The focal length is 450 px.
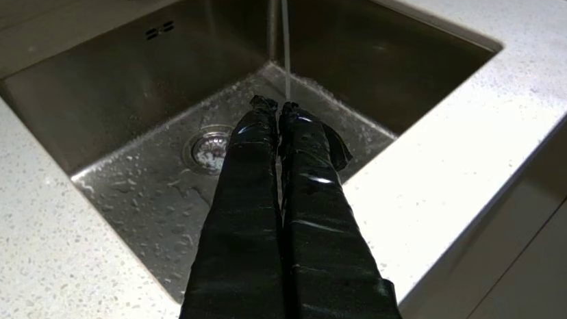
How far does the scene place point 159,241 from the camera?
60.3 centimetres

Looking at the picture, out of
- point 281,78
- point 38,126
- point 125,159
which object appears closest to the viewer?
point 38,126

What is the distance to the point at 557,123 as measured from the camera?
47.1cm

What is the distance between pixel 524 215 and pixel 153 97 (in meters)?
0.594

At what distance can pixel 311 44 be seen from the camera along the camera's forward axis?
31.59 inches

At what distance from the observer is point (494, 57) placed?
0.546 metres

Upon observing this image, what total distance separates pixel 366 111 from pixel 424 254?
463 mm

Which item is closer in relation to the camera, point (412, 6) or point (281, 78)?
point (412, 6)

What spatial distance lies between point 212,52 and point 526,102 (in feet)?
1.557

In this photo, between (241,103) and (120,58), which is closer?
(120,58)

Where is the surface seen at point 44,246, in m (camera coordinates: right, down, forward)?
(-0.196, 0.071, 0.345)

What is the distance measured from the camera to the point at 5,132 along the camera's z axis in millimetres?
431

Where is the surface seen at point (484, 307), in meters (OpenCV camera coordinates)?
(0.374, 0.280, 0.887)

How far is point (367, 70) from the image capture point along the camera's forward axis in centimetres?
75.0

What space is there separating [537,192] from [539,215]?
45 mm

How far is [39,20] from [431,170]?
54.5cm

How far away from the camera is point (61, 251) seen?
34.1 centimetres

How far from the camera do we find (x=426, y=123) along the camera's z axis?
1.528 ft

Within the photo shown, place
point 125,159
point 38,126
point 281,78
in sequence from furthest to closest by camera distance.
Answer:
point 281,78, point 125,159, point 38,126

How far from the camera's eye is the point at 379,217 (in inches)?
15.15

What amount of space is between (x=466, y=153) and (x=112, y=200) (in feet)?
1.547

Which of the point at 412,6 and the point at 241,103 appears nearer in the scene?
the point at 412,6

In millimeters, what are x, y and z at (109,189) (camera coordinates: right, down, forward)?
(-264, 45, 648)
